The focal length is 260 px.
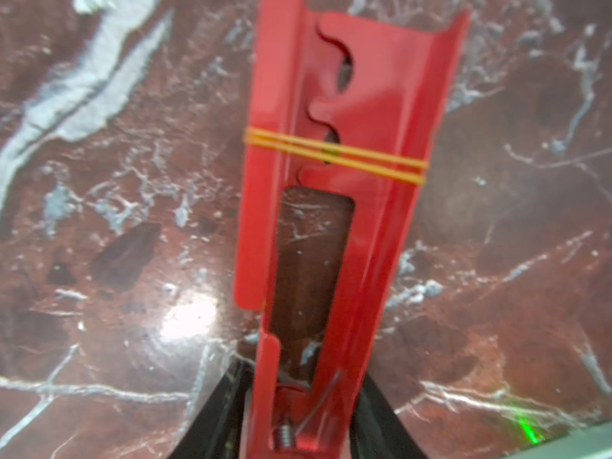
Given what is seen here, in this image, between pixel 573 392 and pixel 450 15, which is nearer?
pixel 450 15

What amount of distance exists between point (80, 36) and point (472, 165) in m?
0.12

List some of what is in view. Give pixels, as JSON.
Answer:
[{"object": "yellow rubber band", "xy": [335, 152]}]

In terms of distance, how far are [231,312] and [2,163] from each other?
83 mm

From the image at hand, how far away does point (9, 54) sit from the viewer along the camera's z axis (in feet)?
0.23

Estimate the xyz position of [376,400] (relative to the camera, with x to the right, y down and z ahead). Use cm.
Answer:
(2.0, 4.5, 7.4)

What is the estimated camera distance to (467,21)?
0.07m

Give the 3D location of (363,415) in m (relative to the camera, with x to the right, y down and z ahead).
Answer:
(0.016, 0.050, 0.075)

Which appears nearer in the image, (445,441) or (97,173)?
(97,173)

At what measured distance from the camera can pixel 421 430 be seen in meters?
0.11

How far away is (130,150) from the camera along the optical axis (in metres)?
0.08

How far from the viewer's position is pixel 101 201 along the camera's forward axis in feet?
0.26

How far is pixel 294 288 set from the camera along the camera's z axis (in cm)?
9.1

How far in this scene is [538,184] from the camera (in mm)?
89

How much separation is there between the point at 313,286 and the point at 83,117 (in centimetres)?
8.7

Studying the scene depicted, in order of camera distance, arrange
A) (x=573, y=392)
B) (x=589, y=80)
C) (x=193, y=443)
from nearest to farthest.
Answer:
(x=193, y=443) → (x=589, y=80) → (x=573, y=392)

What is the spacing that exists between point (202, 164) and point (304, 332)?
6.5cm

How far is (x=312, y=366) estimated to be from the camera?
99 mm
